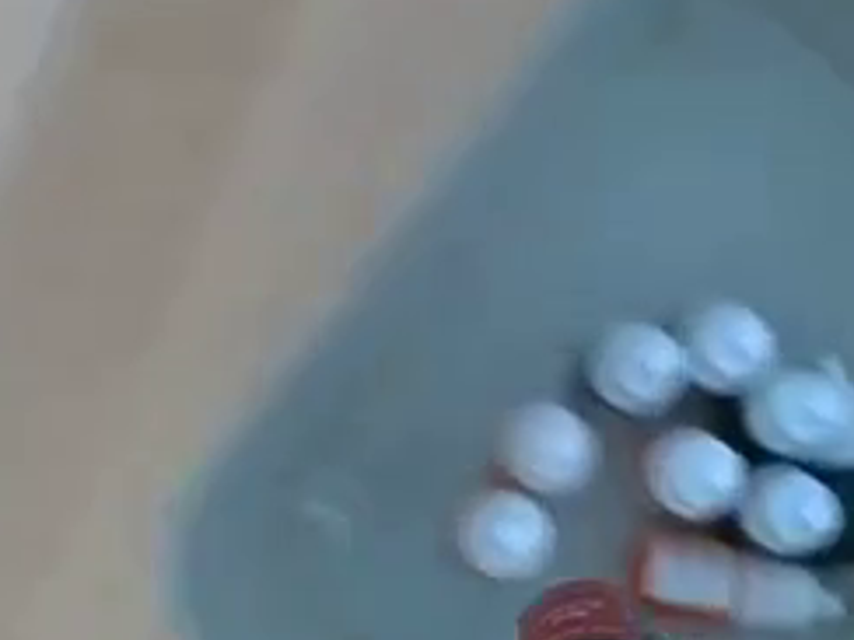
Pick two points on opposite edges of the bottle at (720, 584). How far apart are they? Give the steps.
Real span: about 5.0 cm
Edge pixels: (635, 563), (842, 614)
Apparent span = sqrt((842 - 635)^2 + (614 - 563)^2) = 213 px
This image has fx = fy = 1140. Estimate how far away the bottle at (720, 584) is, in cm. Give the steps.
Depth = focal length * real span / apparent span = 1140 * 5.0 / 213 = 26.8 cm
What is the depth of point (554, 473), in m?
0.254
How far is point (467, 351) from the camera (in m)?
0.269
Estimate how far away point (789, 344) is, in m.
0.274
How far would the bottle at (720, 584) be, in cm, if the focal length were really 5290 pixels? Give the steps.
Depth = focal length * real span / apparent span = 5290 * 5.0 / 213 = 124.2 cm
